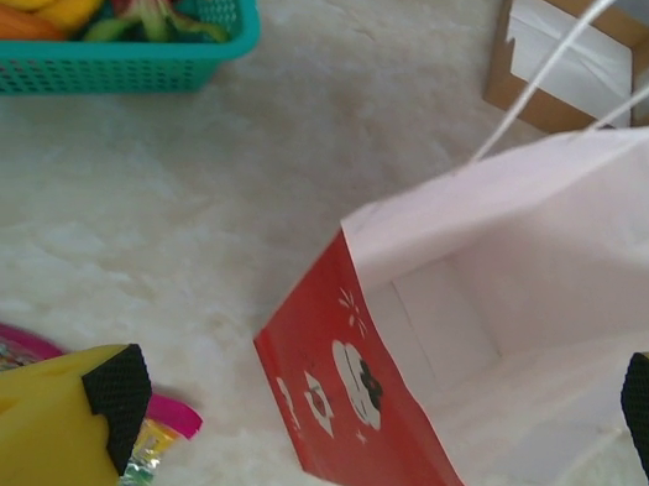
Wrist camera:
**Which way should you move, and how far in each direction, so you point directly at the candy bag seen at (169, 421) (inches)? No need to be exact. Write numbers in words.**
left: six inches, down: eight inches

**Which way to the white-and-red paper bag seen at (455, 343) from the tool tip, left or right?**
right

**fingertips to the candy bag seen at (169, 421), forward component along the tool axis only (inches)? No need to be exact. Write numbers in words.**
six inches

